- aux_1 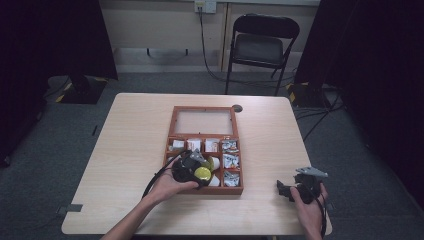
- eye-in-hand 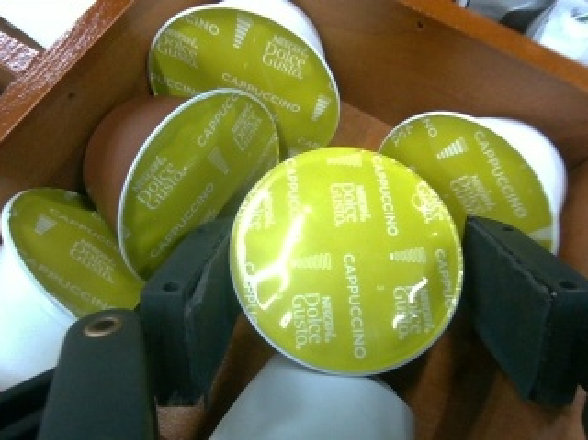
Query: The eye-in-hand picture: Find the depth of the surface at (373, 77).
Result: roughly 12.5 cm
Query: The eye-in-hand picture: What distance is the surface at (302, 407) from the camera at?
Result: roughly 7.8 cm
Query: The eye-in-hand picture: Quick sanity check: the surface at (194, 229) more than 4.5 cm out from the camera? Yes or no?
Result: yes
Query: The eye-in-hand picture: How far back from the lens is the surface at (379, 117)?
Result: roughly 14.1 cm
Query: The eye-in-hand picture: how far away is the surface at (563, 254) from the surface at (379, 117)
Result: roughly 7.4 cm
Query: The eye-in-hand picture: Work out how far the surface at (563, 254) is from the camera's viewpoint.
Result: roughly 9.5 cm
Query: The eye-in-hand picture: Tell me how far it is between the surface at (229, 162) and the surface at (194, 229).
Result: roughly 2.1 cm
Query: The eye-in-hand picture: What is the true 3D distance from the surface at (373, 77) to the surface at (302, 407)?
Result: roughly 9.7 cm
